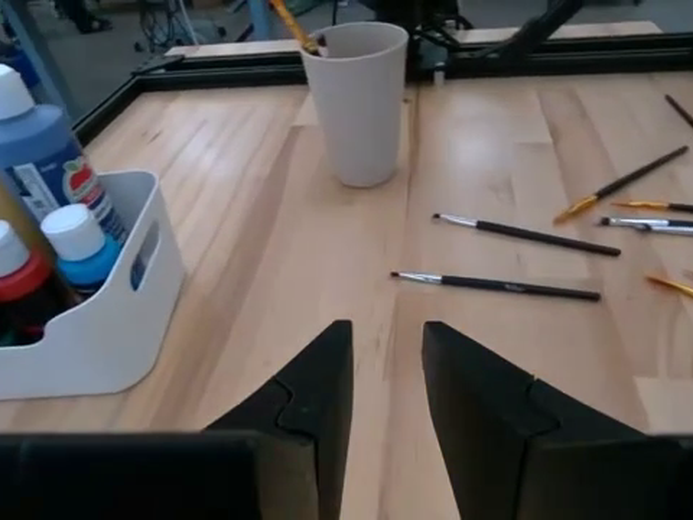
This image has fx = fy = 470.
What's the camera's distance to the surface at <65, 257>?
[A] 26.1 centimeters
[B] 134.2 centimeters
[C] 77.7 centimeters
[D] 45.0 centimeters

[A]

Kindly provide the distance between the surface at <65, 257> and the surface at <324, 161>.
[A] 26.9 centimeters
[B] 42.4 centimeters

[A]

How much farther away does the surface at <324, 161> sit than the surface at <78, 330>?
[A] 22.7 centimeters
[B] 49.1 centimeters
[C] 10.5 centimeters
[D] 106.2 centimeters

[A]

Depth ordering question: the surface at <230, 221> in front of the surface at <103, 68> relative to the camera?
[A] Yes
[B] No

[A]

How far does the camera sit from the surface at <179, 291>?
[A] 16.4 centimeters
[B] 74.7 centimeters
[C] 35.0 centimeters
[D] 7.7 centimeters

[C]

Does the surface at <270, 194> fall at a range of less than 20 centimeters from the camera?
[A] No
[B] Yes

[A]

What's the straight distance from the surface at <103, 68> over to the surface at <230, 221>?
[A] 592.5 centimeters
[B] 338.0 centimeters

[B]

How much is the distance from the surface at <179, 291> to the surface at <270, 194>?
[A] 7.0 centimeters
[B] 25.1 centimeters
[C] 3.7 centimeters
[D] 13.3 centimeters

[D]

